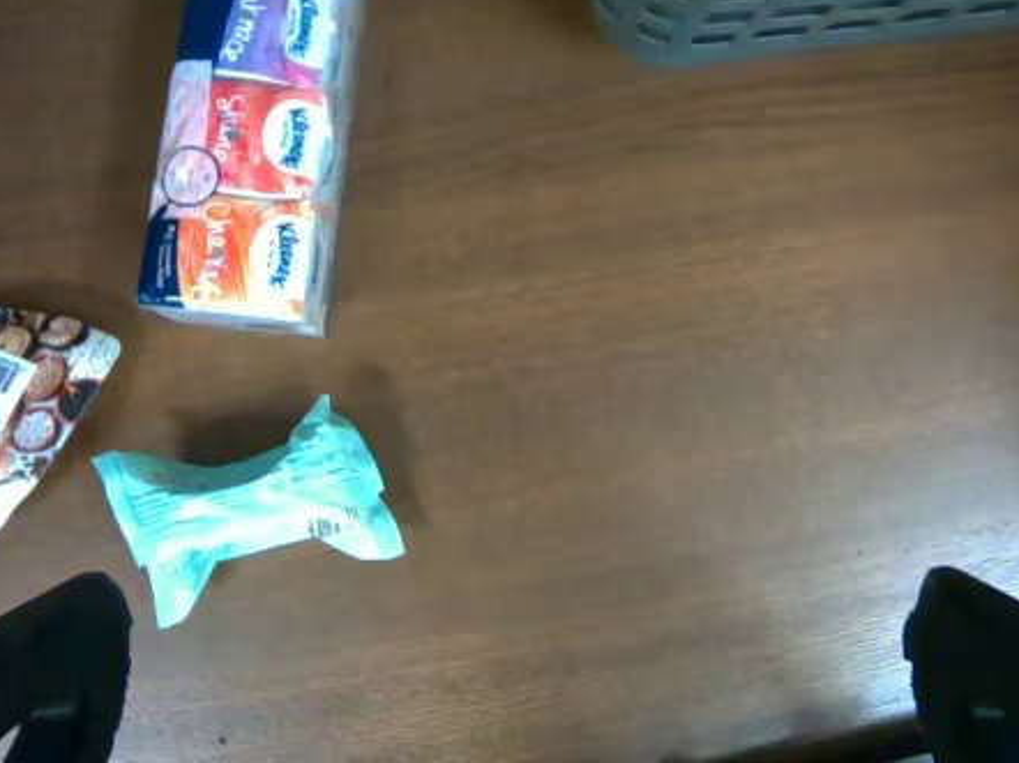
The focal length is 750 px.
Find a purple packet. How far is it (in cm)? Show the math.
Location: (280, 47)
Edge pixels: (229, 18), (336, 36)
Span in pixels = sqrt((336 - 229)^2 + (36 - 18)^2) = 109 px
True span ≈ 4.7 cm
Distance from the camera = focal length * true span / span in pixels = 750 * 4.7 / 109 = 32.3 cm
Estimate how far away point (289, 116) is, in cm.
33.5
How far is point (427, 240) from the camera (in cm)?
38.7
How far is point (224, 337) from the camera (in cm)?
37.5
